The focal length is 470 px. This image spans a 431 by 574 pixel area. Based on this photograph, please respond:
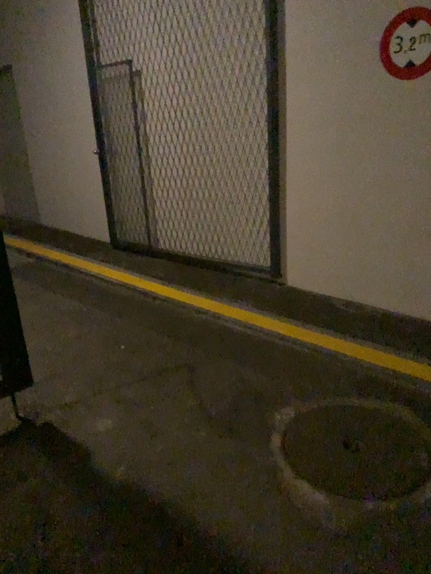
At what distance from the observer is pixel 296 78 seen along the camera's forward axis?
11.2 ft

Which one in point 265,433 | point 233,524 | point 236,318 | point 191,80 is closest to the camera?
point 233,524

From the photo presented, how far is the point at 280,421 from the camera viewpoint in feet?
7.77

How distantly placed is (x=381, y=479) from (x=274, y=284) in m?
2.20

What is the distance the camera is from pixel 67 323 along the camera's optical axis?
3688 millimetres

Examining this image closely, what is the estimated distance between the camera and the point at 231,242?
432 centimetres

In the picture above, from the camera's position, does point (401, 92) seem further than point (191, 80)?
No

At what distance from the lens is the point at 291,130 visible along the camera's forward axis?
140 inches

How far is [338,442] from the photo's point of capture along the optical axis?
2.20 meters

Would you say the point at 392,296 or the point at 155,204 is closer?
the point at 392,296

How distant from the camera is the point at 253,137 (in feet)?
12.5

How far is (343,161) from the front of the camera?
3.34m

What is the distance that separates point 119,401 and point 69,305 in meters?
1.67

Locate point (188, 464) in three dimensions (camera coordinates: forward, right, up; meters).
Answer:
(2.12, -0.12, -0.83)

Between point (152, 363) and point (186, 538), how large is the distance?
1.37m

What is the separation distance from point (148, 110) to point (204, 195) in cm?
106

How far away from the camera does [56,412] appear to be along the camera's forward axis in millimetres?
2549

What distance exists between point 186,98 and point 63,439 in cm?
312

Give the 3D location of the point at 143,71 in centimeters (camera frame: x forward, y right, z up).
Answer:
(452, -68, 201)

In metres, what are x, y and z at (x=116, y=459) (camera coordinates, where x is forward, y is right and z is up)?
(2.17, -0.45, -0.83)

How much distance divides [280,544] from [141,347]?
1.77 meters

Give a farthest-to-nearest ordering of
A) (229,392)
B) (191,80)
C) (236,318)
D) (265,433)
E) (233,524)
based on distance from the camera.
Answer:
(191,80) > (236,318) > (229,392) > (265,433) > (233,524)

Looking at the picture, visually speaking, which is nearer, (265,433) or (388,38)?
(265,433)
